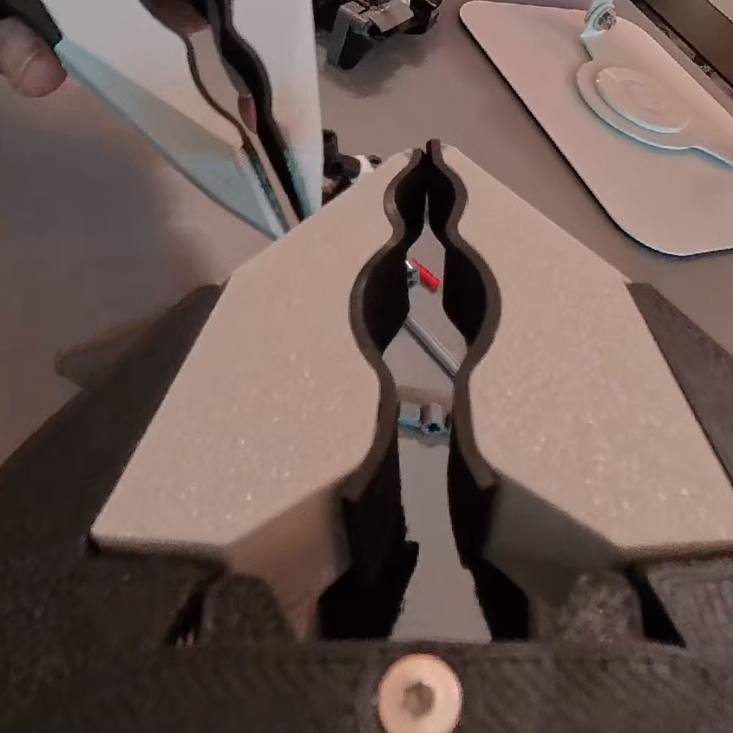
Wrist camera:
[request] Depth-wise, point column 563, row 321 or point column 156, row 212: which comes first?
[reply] Point column 563, row 321
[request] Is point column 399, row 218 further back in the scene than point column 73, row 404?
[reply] Yes
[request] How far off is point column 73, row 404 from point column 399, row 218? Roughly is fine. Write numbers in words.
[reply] Two inches
